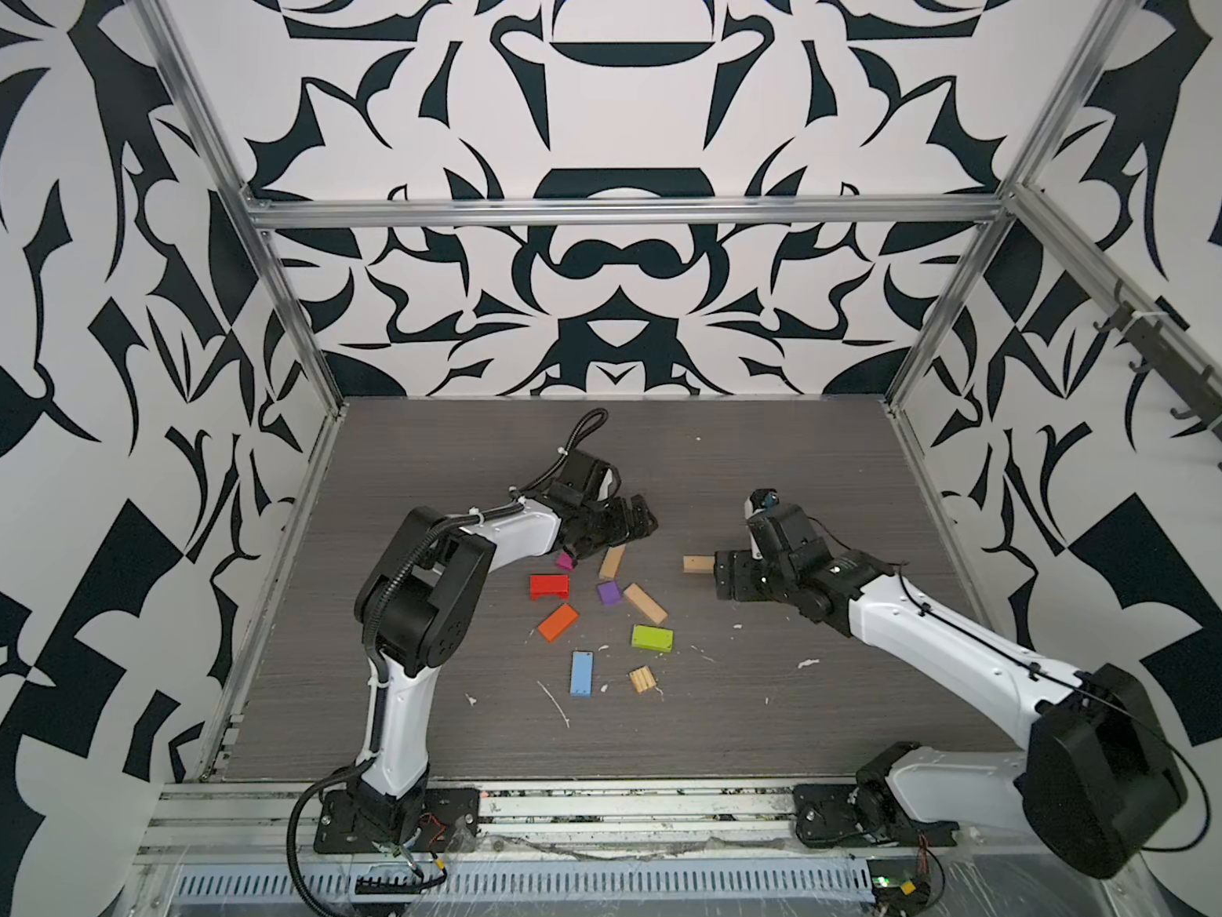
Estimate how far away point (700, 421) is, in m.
1.26
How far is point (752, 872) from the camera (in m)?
0.72
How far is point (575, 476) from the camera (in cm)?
81.2
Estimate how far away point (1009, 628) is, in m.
0.95
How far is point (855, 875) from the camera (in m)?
0.72
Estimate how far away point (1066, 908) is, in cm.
69.5
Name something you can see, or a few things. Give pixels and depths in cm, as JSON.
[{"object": "orange rectangular block", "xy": [564, 616], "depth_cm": 92.2}, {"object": "small natural wood block", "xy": [643, 678], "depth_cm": 86.0}, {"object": "lime green block", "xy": [646, 637], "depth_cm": 90.0}, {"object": "white slotted cable duct", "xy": [774, 880], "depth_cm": 71.9}, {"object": "green circuit board", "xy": [901, 889], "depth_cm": 71.3}]
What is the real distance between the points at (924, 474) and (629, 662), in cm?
72.6
